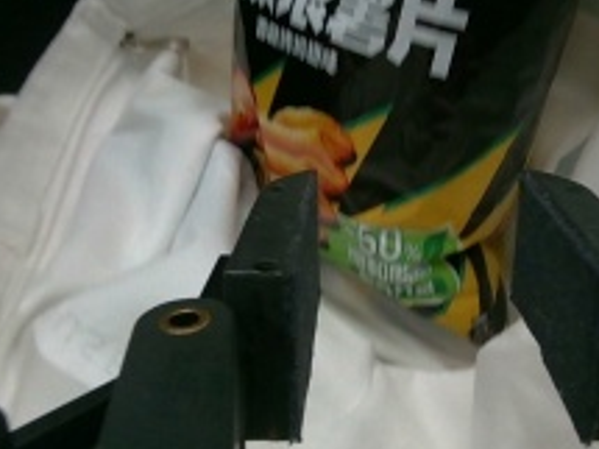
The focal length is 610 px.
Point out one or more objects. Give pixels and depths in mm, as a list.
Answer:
- tote (98, 210): 257 mm
- chip bag (402, 26): 171 mm

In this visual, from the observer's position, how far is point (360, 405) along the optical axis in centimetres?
20.0

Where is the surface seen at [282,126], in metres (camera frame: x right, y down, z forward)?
(-0.005, -0.035, 0.215)

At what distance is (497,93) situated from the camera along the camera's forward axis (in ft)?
0.563

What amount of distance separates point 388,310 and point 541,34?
11.3cm

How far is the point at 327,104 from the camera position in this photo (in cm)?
19.7

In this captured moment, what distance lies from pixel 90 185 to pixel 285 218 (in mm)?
199

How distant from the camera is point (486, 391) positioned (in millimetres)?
167

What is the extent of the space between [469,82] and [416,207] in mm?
45

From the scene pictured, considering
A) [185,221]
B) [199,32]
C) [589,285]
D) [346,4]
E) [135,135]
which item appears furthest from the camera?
[199,32]

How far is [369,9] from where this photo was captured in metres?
0.176

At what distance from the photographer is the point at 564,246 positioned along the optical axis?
8.0 cm

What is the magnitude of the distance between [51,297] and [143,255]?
36 millimetres

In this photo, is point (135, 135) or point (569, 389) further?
point (135, 135)

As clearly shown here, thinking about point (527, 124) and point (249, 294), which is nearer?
point (249, 294)

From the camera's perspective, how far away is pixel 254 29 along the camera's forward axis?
21.1 cm

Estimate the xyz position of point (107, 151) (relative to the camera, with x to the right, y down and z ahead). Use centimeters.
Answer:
(-8.4, -3.3, 27.7)

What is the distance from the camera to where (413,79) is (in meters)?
0.176
